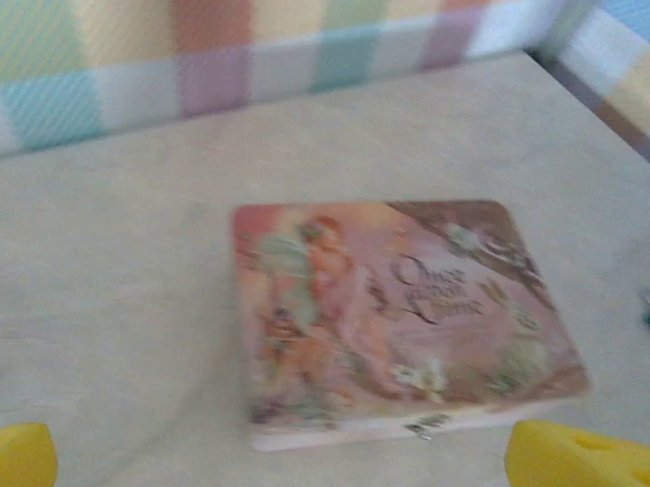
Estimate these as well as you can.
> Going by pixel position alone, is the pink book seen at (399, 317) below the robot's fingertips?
No.
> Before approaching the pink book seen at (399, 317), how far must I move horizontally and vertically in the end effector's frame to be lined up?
8.9 cm to the right; 9.8 cm down.
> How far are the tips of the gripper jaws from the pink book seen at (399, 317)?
24.9 cm.
